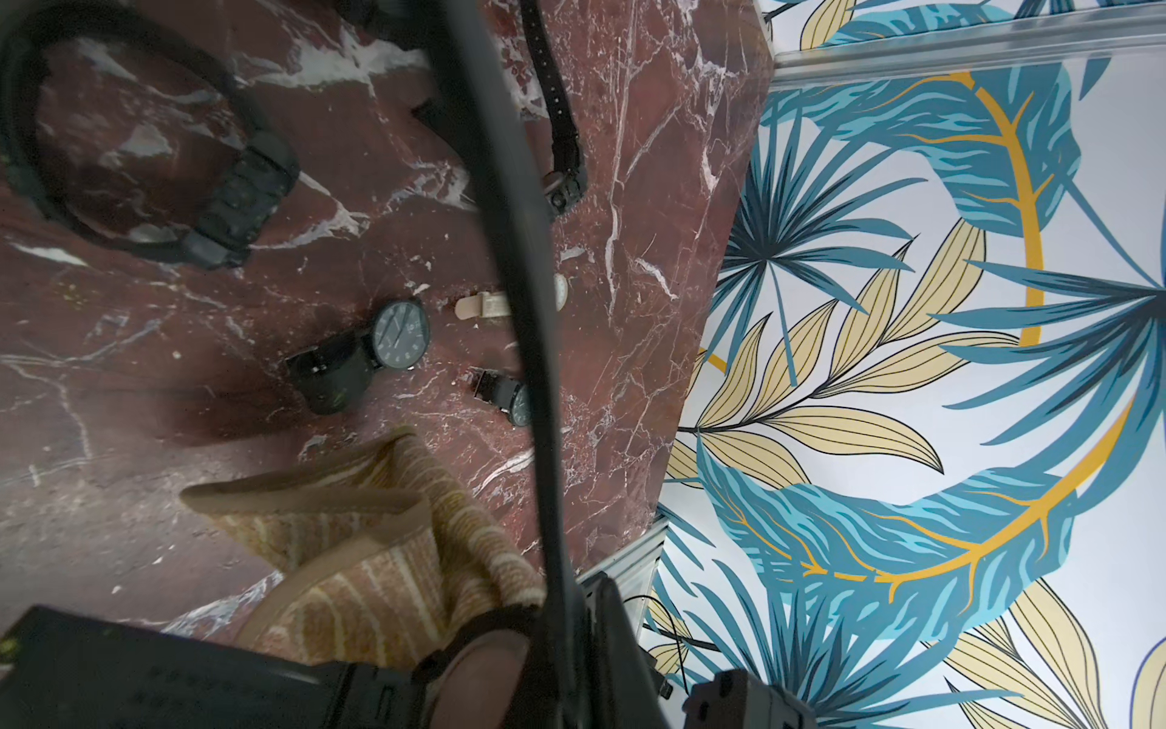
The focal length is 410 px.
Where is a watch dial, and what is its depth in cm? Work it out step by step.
Pixel: (402, 322)
Endpoints: (371, 335), (429, 335)
Size in pixels = 429 - 371 = 58 px
Actual size ~ 3.6 cm
Depth = focal length * actual size / size in pixels = 410 * 3.6 / 58 = 25.4 cm
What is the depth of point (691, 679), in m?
0.732
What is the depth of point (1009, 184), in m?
0.507
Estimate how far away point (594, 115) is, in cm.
34.0
